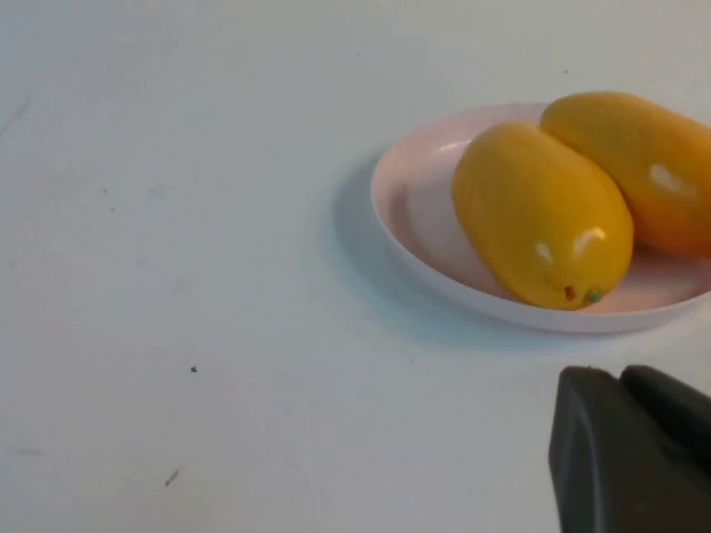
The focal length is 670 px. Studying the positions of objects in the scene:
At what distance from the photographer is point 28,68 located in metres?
0.492

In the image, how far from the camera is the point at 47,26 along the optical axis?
1.815 ft

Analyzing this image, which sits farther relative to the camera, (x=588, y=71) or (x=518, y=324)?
(x=588, y=71)

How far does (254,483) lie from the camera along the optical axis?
235mm

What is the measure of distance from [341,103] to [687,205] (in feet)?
0.791

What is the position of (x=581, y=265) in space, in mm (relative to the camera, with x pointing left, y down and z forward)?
(-87, -6, 255)

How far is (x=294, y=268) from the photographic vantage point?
12.64 inches

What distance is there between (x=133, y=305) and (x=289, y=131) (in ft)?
0.547

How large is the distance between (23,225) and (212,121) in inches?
5.30

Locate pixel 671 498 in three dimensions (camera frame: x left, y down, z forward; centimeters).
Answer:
(-3.6, 2.4, 7.6)

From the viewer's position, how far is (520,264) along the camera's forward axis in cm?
26.8

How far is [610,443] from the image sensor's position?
0.087m

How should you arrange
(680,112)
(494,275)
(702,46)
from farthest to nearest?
(702,46) → (680,112) → (494,275)

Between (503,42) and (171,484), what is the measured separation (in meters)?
0.416

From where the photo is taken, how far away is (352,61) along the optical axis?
1.618ft

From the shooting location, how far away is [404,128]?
1.377 feet

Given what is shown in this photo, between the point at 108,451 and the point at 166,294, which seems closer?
the point at 108,451

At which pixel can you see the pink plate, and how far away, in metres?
(411, 212), 0.348 metres
